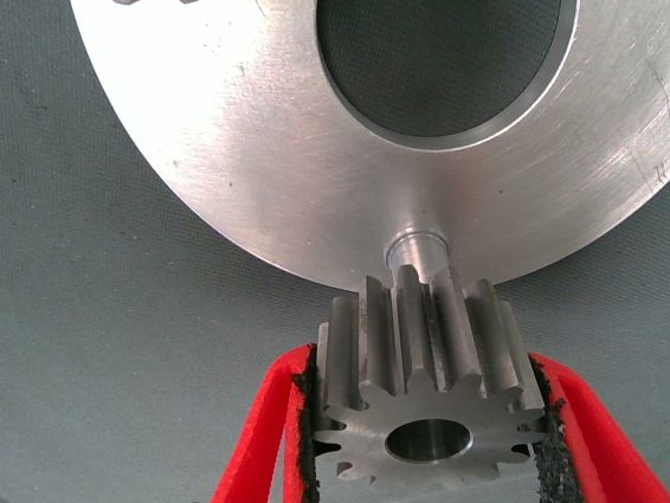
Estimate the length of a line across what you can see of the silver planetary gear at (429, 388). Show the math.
Physical size ≈ 3.9 cm
Opposite edges: (429, 281), (429, 482)
Size in pixels = 482 − 281 = 201 px
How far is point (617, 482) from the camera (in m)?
0.065
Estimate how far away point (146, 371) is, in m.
0.147
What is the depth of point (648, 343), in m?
0.159
